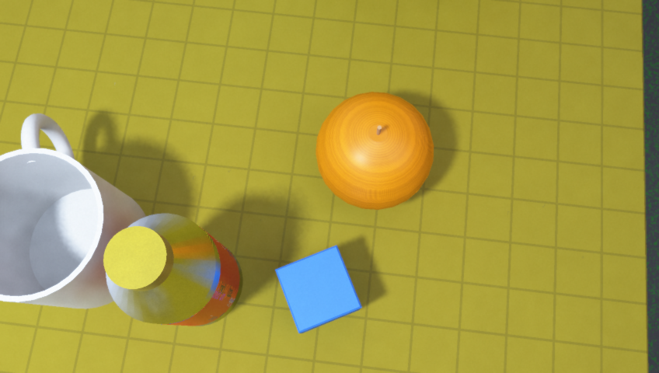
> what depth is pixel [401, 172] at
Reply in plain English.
It's roughly 0.362 m from the lens.
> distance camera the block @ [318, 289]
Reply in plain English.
Around 0.367 m.
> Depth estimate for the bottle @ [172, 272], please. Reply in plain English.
Looks like 0.291 m.
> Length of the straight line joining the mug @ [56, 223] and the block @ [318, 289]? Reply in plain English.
0.200 m
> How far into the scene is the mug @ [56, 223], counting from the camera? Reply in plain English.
The depth is 0.418 m.
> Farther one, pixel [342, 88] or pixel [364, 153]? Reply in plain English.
Pixel [342, 88], it's more distant.
